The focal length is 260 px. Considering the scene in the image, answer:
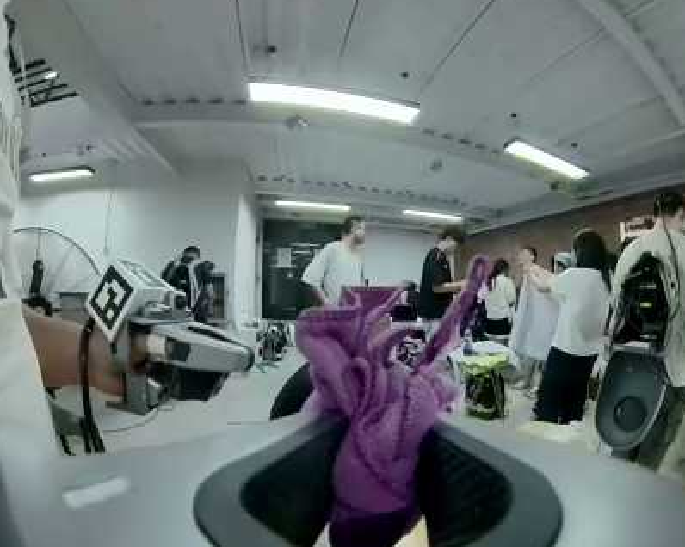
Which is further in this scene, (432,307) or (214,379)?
(432,307)

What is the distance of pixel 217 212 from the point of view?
145.81 inches

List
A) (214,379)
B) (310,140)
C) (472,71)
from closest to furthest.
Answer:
1. (214,379)
2. (472,71)
3. (310,140)

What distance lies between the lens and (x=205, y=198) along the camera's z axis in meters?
3.684

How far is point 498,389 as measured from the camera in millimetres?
1985

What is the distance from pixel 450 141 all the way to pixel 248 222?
3.494 m

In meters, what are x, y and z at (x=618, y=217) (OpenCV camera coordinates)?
(4.063, -0.901, 2.557)

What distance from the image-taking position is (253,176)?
4.455 meters

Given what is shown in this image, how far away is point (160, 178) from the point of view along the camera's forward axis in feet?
11.735

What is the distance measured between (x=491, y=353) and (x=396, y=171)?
3.183m

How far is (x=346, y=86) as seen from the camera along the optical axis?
6.985ft

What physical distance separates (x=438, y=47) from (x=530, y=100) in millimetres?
1109

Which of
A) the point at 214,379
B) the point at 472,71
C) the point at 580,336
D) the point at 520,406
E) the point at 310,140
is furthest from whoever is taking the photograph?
the point at 310,140

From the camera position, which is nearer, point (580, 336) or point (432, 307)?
point (580, 336)

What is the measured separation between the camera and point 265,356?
3977 millimetres

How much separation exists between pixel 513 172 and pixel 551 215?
182.8 cm

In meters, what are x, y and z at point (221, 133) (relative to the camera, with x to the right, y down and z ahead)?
(-1.569, -1.761, 3.002)

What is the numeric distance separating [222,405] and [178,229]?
2.576 meters

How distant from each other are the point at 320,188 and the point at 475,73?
3.408m

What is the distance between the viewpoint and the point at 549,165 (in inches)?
86.95

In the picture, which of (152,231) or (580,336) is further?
(152,231)

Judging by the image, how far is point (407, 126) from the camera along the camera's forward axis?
2650 millimetres

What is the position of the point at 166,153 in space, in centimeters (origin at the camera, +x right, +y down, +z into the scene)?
(-247.0, -163.8, 316.2)
